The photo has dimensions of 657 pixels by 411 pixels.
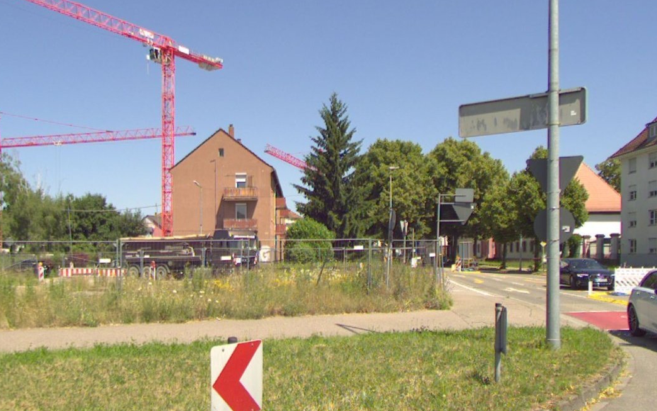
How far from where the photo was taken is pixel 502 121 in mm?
10797

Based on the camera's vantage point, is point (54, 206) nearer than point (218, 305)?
No

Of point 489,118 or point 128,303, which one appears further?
point 128,303

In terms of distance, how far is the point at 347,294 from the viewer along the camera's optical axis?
655 inches

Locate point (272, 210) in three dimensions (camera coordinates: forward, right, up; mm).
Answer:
(57937, -5247, -419)

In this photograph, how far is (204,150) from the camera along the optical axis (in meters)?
58.2

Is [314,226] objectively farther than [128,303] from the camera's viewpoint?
Yes

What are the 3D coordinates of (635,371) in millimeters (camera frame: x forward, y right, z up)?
(8892, 4084, -2161)

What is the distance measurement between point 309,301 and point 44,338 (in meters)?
7.00

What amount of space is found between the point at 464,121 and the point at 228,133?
48925 mm

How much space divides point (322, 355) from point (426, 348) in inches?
59.6

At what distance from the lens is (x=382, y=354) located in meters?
8.92

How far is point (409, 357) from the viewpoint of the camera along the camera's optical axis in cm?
882

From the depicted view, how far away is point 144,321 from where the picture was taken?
45.6 feet

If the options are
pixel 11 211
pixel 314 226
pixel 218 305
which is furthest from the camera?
pixel 11 211

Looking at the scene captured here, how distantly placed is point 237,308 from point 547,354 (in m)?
7.91

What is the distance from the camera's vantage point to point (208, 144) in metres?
58.2

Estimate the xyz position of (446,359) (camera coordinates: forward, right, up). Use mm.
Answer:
(8418, 1538, -1966)

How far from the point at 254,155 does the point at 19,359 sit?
1987 inches

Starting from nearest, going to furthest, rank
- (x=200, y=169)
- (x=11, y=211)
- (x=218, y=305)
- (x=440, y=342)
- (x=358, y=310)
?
1. (x=440, y=342)
2. (x=218, y=305)
3. (x=358, y=310)
4. (x=200, y=169)
5. (x=11, y=211)

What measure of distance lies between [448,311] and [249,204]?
1866 inches

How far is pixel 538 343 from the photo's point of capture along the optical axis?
1027 cm

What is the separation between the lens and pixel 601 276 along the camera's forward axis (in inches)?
1177
